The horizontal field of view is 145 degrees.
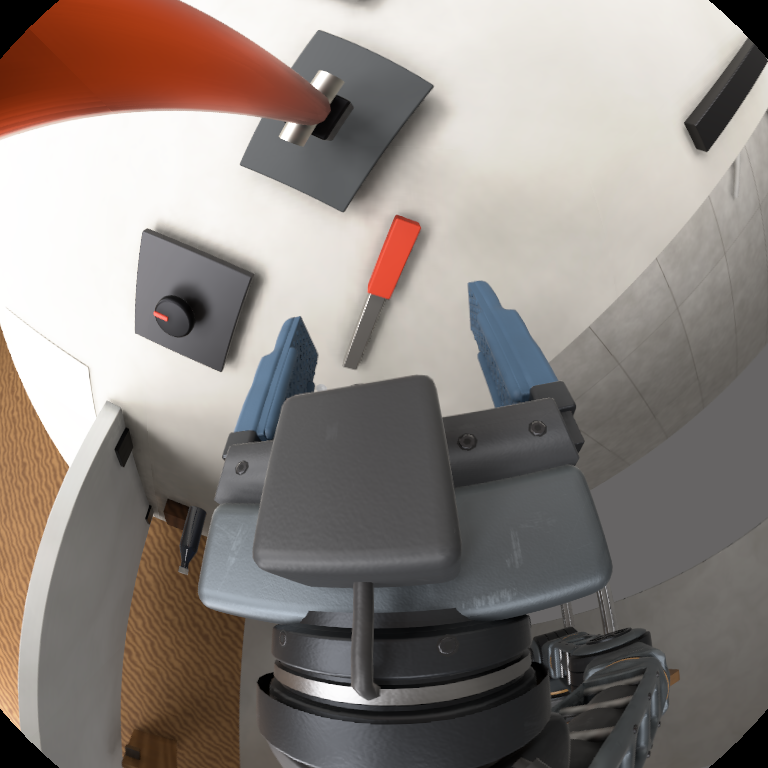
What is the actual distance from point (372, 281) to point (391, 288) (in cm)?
2.0

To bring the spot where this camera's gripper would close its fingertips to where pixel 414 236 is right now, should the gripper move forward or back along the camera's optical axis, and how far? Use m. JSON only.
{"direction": "forward", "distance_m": 0.089}

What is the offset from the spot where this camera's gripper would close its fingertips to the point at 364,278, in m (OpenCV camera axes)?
(-0.021, -0.073, 0.137)

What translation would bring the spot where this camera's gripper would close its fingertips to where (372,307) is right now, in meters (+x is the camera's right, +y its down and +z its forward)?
(-0.013, -0.044, 0.146)

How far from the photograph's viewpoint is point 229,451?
0.269 feet

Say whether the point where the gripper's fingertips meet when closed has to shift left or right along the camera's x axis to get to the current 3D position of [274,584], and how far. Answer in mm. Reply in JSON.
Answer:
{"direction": "left", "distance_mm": 25}

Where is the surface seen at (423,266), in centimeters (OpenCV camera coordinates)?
(3.9, -11.6, 28.3)

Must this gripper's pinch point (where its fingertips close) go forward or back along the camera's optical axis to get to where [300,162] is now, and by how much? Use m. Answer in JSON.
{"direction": "forward", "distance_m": 0.030}

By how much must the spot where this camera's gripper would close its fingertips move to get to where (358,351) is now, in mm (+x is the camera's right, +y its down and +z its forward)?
(-31, -3, 186)

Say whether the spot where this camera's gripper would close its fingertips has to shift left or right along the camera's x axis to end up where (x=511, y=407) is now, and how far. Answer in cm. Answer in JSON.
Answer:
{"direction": "right", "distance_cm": 3.0}

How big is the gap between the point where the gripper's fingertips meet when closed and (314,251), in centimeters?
16.4

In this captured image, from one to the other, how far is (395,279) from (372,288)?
2.4cm

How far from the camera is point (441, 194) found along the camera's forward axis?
231 millimetres

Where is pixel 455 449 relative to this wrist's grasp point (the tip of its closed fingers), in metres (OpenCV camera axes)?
(0.015, 0.049, -0.087)

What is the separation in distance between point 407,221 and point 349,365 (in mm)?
179

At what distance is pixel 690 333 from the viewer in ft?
4.61

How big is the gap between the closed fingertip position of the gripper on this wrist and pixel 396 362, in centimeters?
21.7

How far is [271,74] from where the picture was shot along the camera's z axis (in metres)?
0.04

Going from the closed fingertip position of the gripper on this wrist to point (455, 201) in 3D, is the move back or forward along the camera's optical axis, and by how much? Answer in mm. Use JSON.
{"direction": "forward", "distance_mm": 80}

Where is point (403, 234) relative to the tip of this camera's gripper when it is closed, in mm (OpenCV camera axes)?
(15, -97, 88)
